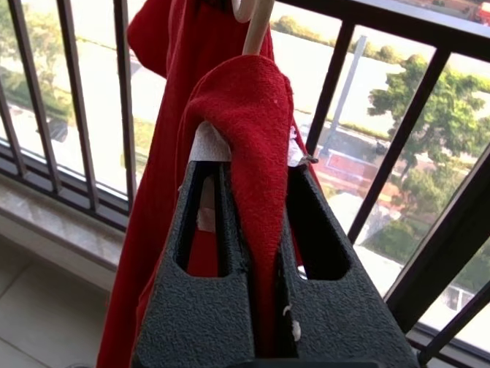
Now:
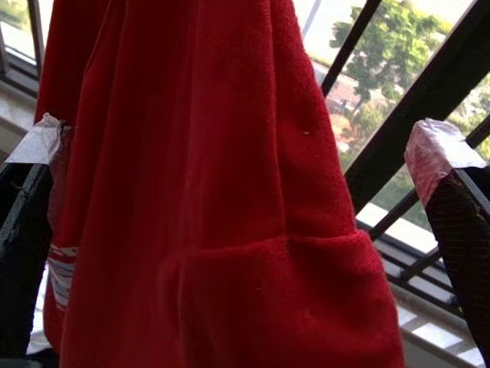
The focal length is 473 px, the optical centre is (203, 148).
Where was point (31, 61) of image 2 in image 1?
[81, 177]
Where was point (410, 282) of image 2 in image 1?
out of view
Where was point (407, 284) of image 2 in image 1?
out of view
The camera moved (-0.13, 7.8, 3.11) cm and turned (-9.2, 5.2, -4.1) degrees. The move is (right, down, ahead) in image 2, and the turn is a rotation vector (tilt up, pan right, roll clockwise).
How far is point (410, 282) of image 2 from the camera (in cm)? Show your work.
Match in image 1: out of view, so can't triangulate
Depth ~ 107.9 cm
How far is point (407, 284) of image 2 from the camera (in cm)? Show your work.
Match in image 1: out of view, so can't triangulate
Depth ~ 107.8 cm
